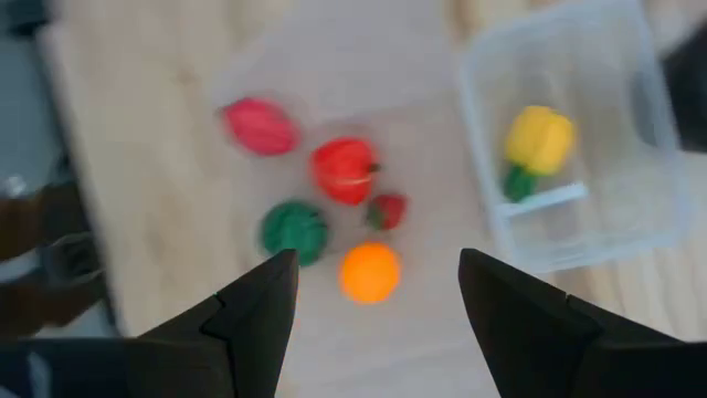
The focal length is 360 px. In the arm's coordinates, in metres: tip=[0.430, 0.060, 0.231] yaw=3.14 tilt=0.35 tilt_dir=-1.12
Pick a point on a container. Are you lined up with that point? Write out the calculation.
Container: at (619, 226)
Spot straight below the gripper: (400, 211)
Offset right in the image ≈ 0.196 m
Offset up in the image ≈ -0.014 m
Image right, in the arm's axes = (cos(yaw), sin(yaw)) = (cos(3.14), sin(3.14)) = (-1.000, 0.002)
Image up, in the arm's axes = (-sin(yaw), cos(yaw)) = (-0.002, -1.000)
Move = offset right · image right + offset up · image up = 0.196 · (-1.000, 0.002) + (-0.014) · (-0.002, -1.000) = (-0.196, 0.014) m
New position = tip + move = (0.430, 0.060) + (-0.196, 0.014) = (0.234, 0.074) m
Length of the move = √((-0.196)² + 0.014²) = 0.196 m
Lined up (within 0.02 m)? 0.196 ≥ 0.02, so no
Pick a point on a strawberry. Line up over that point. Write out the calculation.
Strawberry: at (386, 210)
Spot straight below the gripper: (400, 211)
Offset right in the image ≈ -0.013 m
Offset up in the image ≈ 0.001 m
Image right, in the arm's axes = (cos(yaw), sin(yaw)) = (cos(3.14), sin(3.14)) = (-1.000, 0.002)
Image up, in the arm's axes = (-sin(yaw), cos(yaw)) = (-0.002, -1.000)
Move = offset right · image right + offset up · image up = -0.013 · (-1.000, 0.002) + 0.001 · (-0.002, -1.000) = (0.013, -0.001) m
New position = tip + move = (0.430, 0.060) + (0.013, -0.001) = (0.443, 0.059) m
Length of the move = √(0.013² + (-0.001)²) = 0.013 m
Lined up to begin with (within 0.02 m)? 0.013 < 0.02, so yes
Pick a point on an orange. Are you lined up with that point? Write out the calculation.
Orange: at (370, 272)
Spot straight below the gripper: (400, 211)
Offset right in the image ≈ -0.025 m
Offset up in the image ≈ -0.052 m
Image right, in the arm's axes = (cos(yaw), sin(yaw)) = (cos(3.14), sin(3.14)) = (-1.000, 0.002)
Image up, in the arm's axes = (-sin(yaw), cos(yaw)) = (-0.002, -1.000)
Move = offset right · image right + offset up · image up = -0.025 · (-1.000, 0.002) + (-0.052) · (-0.002, -1.000) = (0.025, 0.052) m
New position = tip + move = (0.430, 0.060) + (0.025, 0.052) = (0.455, 0.112) m
Length of the move = √(0.025² + 0.052²) = 0.058 m
Lined up (within 0.02 m)? 0.058 ≥ 0.02, so no
